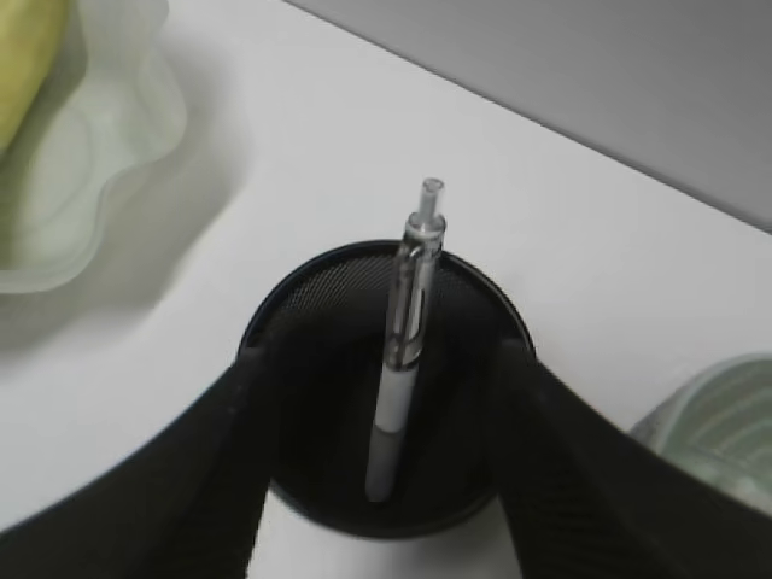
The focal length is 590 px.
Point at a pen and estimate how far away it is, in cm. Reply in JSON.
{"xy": [405, 351], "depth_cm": 15.6}
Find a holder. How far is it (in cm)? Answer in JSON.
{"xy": [272, 325], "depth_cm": 17.7}
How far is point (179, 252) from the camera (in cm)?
27.6
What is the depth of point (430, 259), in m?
0.147
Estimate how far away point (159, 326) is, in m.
0.262
